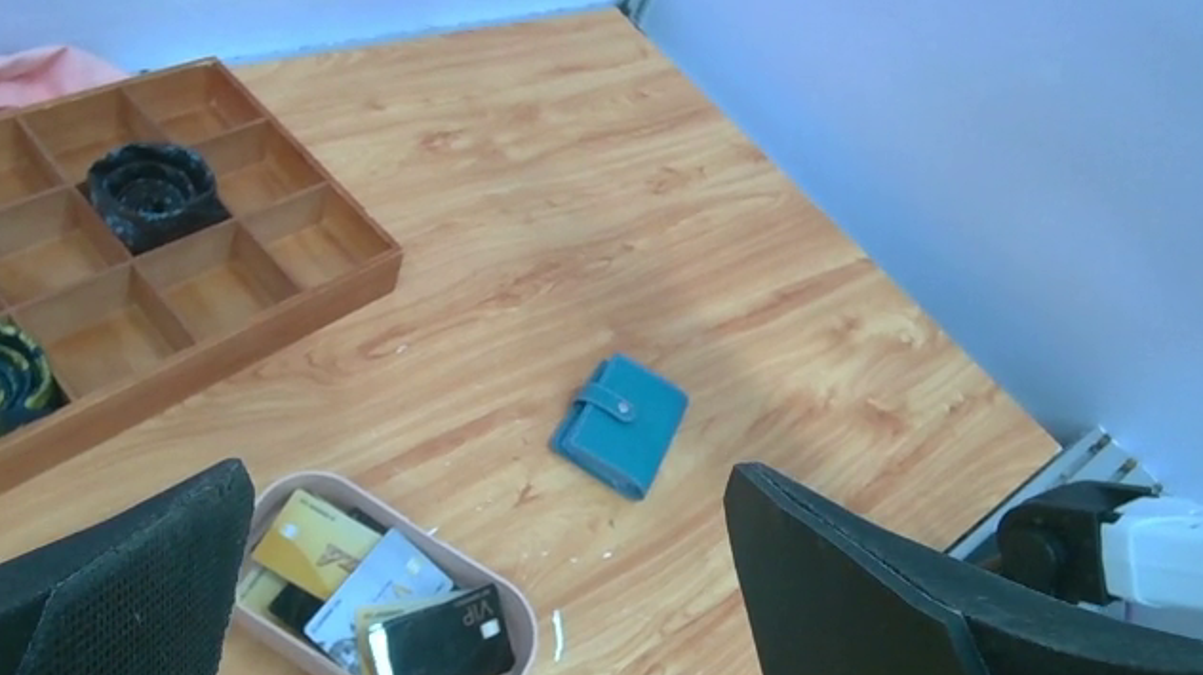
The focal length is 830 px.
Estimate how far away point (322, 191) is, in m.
0.658
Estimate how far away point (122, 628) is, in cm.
9.8
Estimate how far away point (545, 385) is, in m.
0.654
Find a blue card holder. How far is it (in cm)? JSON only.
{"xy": [613, 436], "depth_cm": 61.3}
